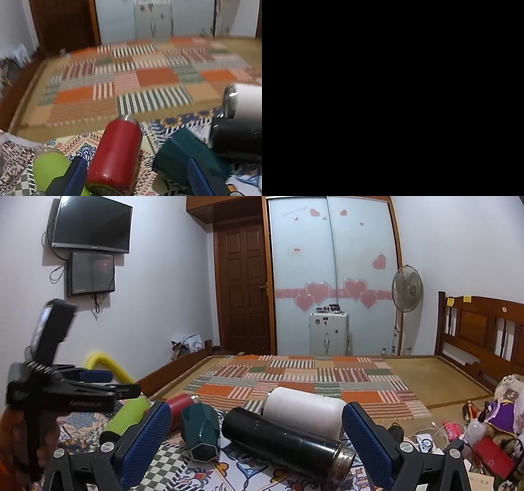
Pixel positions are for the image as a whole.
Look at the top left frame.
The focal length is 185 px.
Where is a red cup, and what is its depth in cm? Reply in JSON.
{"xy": [114, 159], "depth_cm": 21.9}
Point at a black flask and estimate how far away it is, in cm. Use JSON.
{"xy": [261, 139], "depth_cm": 21.0}
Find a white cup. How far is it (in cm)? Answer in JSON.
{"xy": [261, 105], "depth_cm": 24.5}
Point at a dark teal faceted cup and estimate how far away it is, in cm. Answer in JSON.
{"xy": [177, 160], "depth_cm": 20.1}
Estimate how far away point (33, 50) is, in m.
2.297
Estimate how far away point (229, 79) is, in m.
0.796
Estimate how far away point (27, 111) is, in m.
0.719
